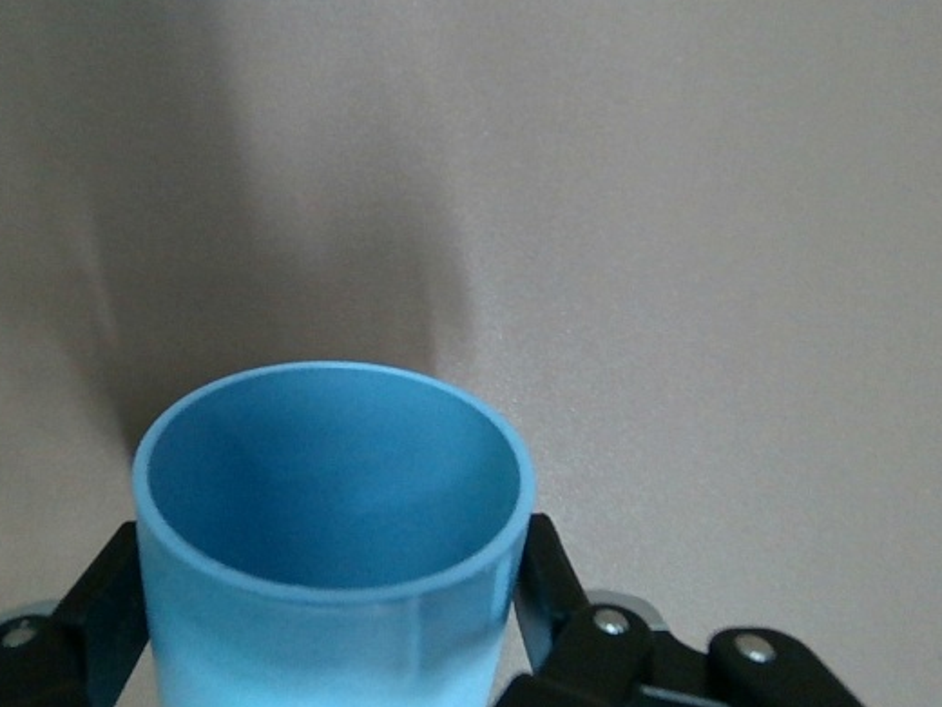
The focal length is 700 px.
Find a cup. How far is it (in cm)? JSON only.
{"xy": [336, 508], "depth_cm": 17.0}
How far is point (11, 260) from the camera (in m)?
0.170
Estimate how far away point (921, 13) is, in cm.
18.3
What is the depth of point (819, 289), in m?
0.194
